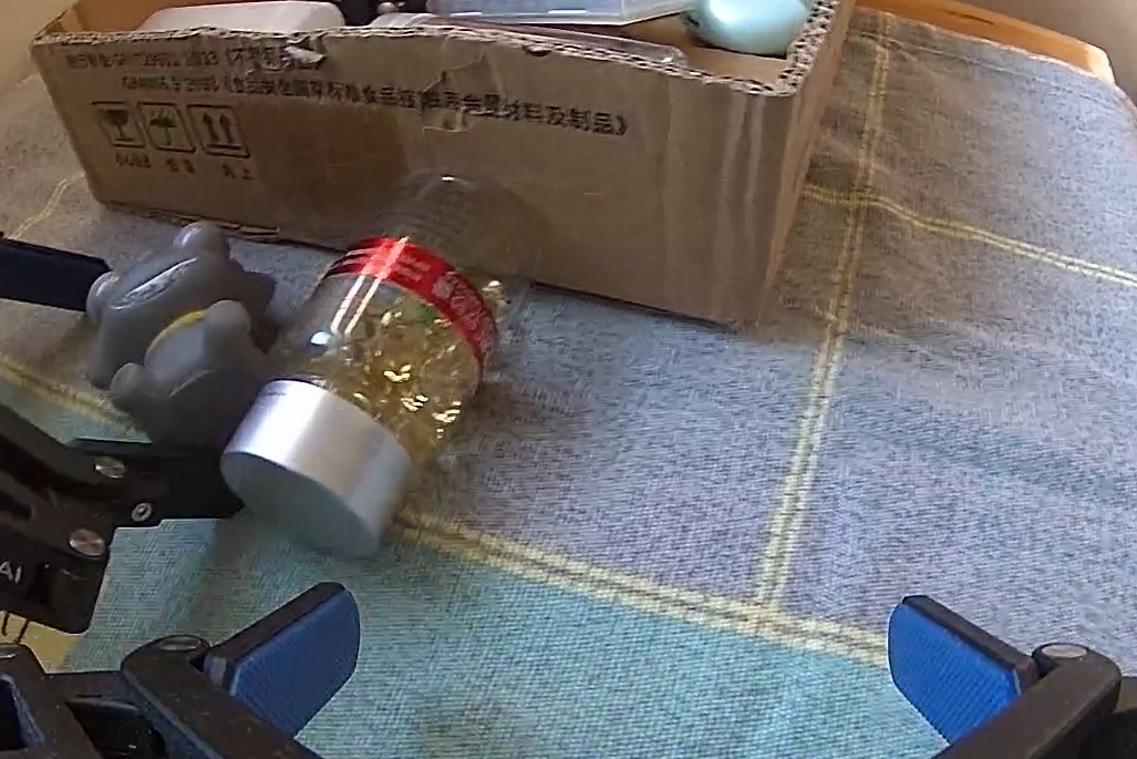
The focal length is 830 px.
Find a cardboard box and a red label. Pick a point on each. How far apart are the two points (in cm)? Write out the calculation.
Cardboard box: at (663, 177), depth: about 18.6 cm
Red label: at (386, 257), depth: about 17.9 cm
Difference across the image: about 6.6 cm
Depth difference = 18.6 - 17.9 = 0.7 cm
Distance = sqrt(difference across the image^2 + depth difference^2) = sqrt(6.6^2 + 0.7^2) = 6.6 cm
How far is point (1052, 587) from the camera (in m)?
0.177
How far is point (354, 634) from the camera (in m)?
0.124
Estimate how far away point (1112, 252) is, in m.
0.255
